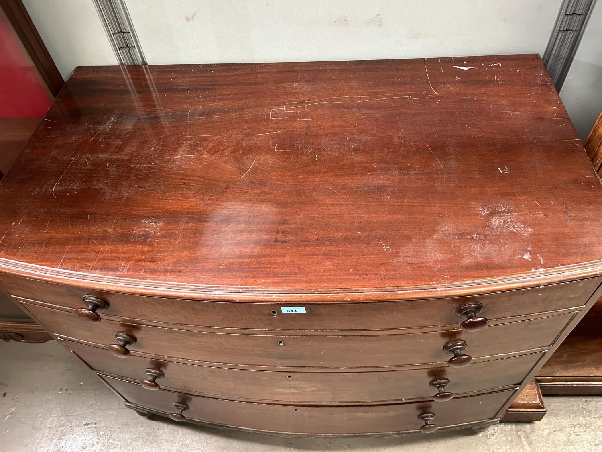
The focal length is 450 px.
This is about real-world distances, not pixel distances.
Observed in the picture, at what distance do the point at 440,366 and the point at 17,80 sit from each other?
49.1 inches

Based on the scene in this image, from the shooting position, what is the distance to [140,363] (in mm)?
1084

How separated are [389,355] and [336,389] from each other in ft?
0.70

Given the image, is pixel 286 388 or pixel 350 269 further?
pixel 286 388

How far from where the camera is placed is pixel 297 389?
109cm

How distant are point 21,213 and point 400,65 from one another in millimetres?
884

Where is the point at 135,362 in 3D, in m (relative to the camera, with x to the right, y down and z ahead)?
(-0.40, 0.33, 1.09)

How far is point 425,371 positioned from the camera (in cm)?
101

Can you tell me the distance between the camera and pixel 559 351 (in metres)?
1.45

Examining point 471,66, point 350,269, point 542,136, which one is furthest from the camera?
point 471,66

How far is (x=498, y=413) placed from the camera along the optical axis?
1286mm

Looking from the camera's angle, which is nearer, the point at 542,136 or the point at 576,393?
the point at 542,136

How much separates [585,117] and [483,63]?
360 millimetres

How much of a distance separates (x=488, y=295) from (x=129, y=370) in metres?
0.88

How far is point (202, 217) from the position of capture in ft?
2.73

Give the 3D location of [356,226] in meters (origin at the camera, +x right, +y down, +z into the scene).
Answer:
(0.10, 0.00, 0.79)

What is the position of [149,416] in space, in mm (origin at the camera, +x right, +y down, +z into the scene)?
(-508, 639, 1517)

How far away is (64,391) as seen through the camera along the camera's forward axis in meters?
1.61

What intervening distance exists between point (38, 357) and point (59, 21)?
122 cm

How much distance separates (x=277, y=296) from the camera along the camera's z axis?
73cm

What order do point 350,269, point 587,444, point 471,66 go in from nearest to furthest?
point 350,269, point 471,66, point 587,444

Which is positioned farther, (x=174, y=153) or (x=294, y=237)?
(x=174, y=153)

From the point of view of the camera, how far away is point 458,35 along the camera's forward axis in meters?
1.08
